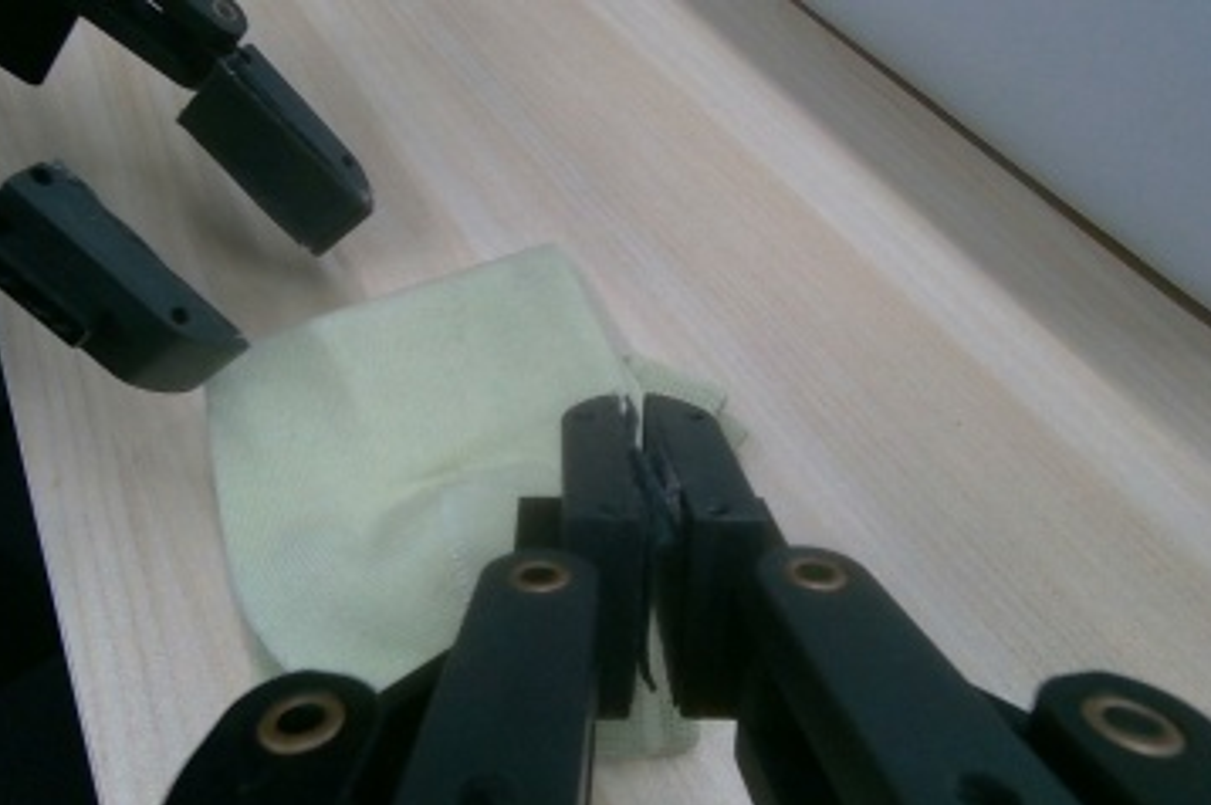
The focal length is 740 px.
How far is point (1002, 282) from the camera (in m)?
0.18
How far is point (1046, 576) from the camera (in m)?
0.14
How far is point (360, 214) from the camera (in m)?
0.16
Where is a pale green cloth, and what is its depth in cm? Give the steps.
Position in the image: (387, 414)
Endpoints: (238, 592), (583, 293)
Span in pixels = √((583 - 238)² + (592 - 293)²) = 457 px
Physical span ≈ 9.1 cm
Distance = focal length · physical span / span in pixels = 740 · 9.1 / 457 = 14.7 cm
